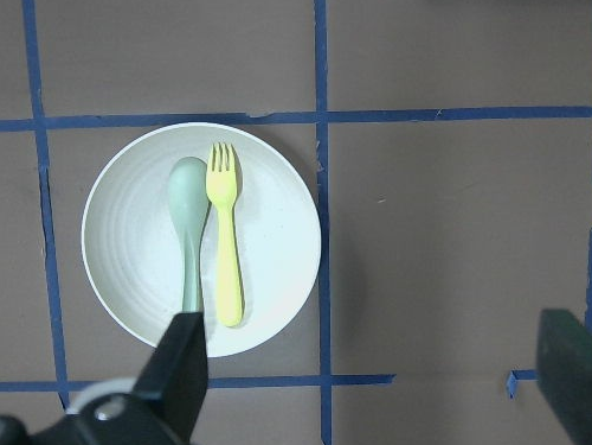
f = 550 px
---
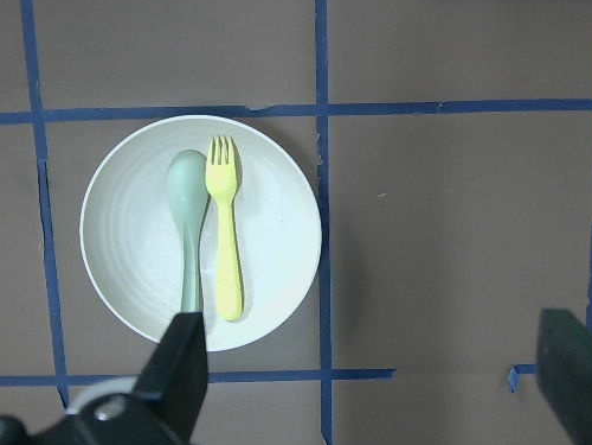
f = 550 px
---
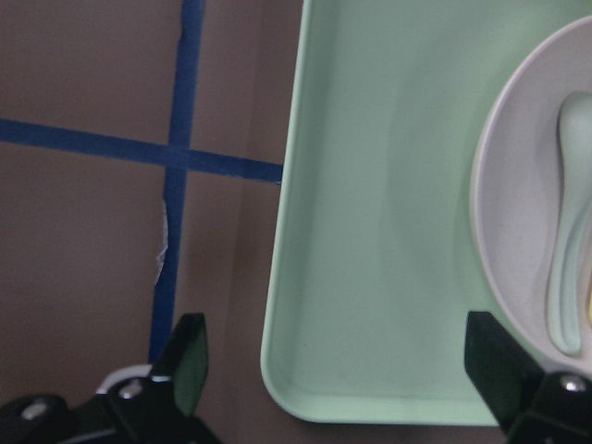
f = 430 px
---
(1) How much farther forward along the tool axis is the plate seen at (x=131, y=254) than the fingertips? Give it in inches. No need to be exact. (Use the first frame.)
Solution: about 12 inches
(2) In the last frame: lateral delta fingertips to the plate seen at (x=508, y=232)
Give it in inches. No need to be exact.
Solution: right 4 inches
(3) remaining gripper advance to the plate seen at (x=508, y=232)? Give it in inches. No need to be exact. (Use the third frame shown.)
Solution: about 4 inches
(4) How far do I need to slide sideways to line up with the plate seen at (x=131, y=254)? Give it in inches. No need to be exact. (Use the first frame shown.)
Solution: left 8 inches
